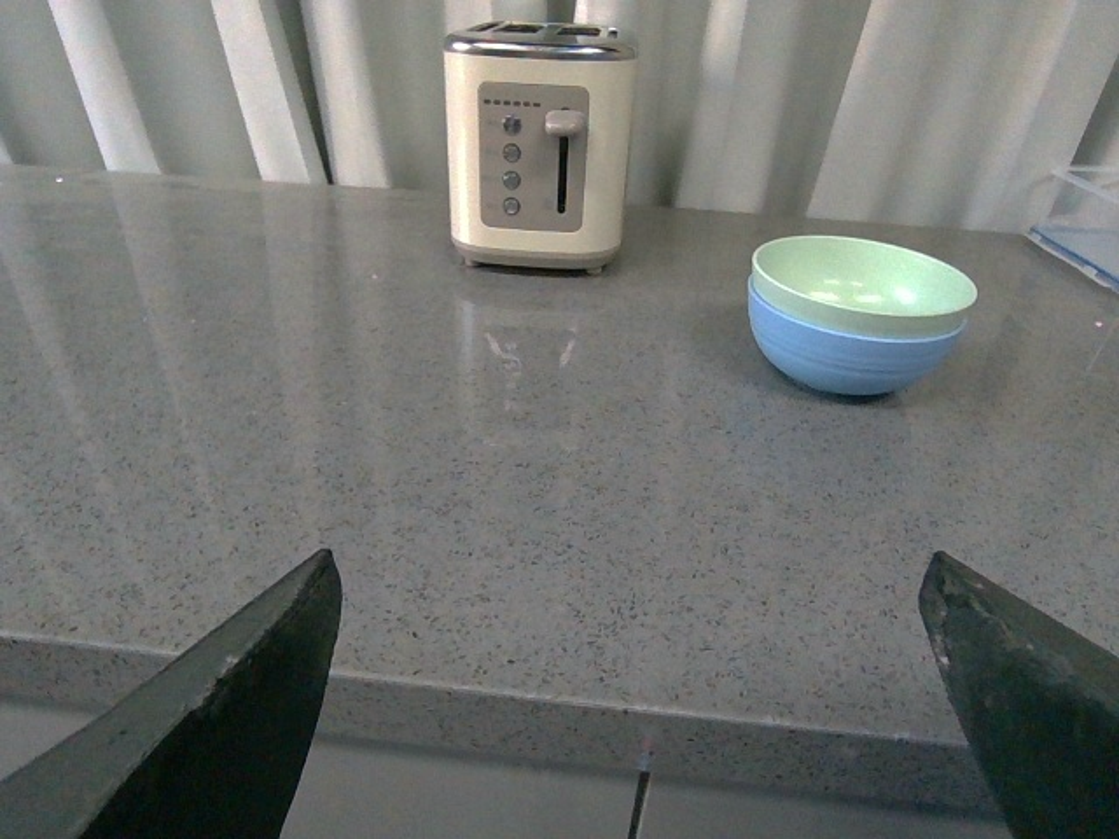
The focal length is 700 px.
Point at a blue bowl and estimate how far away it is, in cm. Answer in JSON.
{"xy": [826, 359], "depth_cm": 41.4}
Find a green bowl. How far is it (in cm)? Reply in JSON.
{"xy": [861, 287], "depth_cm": 49.9}
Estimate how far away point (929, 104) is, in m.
0.736
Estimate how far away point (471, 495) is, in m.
0.350
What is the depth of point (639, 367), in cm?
47.1
